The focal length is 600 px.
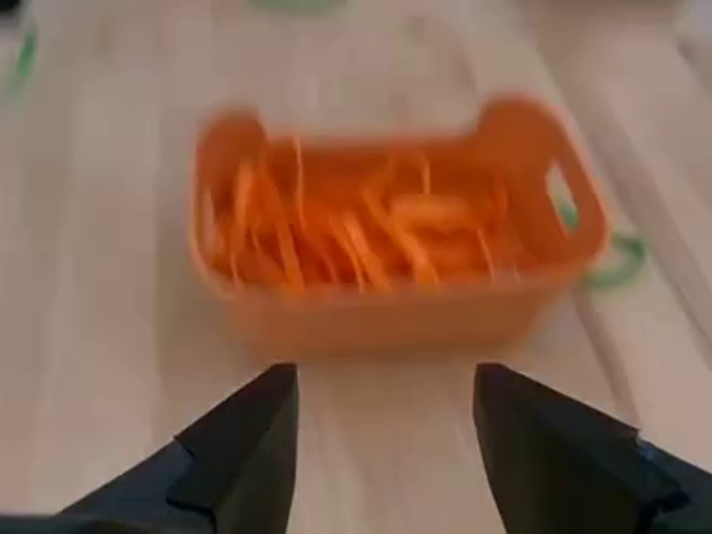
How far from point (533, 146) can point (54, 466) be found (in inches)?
9.25

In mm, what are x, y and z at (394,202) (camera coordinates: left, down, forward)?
(-17, -28, 267)

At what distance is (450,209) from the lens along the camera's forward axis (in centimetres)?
26.3

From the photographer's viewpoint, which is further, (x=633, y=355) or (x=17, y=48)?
(x=17, y=48)

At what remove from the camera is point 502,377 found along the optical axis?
0.316 feet

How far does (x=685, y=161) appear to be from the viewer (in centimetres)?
33.7

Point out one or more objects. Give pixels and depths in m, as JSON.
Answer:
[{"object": "orange basket", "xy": [383, 235], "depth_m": 0.248}]

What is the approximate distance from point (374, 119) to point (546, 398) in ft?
0.903

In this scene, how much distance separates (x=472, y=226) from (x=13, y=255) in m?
0.210

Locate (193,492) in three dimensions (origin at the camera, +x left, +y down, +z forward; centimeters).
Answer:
(1.7, 2.4, 6.1)

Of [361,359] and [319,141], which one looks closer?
[361,359]

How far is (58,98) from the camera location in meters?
0.338

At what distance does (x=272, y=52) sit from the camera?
1.226 feet

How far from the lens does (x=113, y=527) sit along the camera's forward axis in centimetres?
3.7

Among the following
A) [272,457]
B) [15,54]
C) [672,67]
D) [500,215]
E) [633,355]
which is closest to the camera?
[272,457]

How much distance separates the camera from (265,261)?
0.796 ft

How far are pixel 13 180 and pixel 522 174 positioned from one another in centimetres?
25.1

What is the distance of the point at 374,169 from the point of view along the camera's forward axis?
0.280 meters
